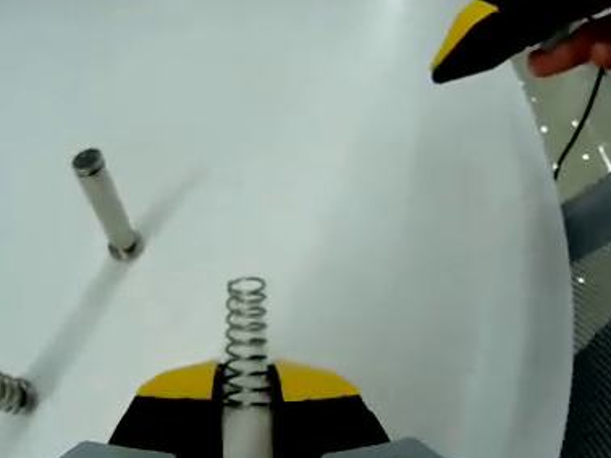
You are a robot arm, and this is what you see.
<question>Camera-to-pixel (484, 159) range? A rough figure will do. Tell me briefly.</question>
<answer>Looks like 221 mm.</answer>
<question>Camera-to-pixel (435, 225) range? A rough figure will do. Tell me briefly.</question>
<answer>Looks like 177 mm.</answer>
<question>Camera-to-pixel (254, 75) range? A rough figure will do. Tell me briefly.</question>
<answer>Looks like 235 mm.</answer>
<question>Camera-to-pixel (13, 277) range? A rough figure will do. Tell me briefly.</question>
<answer>Looks like 117 mm.</answer>
<question>Camera-to-pixel (328, 201) range? A rough figure will do. Tell me briefly.</question>
<answer>Looks like 174 mm.</answer>
<question>Camera-to-pixel (7, 169) range? A rough figure will do. Tell me briefly.</question>
<answer>Looks like 150 mm.</answer>
